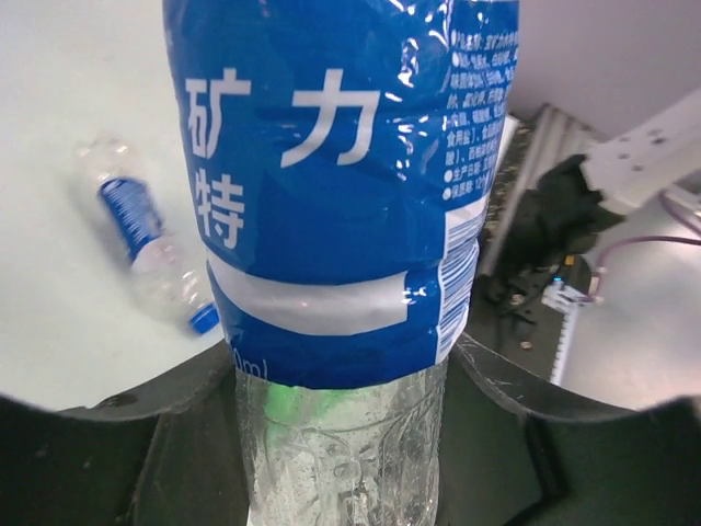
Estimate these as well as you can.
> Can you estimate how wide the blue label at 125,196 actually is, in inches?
roughly 1.5 in
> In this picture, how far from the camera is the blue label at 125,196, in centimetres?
Roughly 40.4 cm from the viewpoint.
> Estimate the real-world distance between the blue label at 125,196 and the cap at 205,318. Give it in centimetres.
Close to 13.8 cm.
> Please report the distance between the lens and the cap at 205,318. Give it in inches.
I'd say 16.2 in.
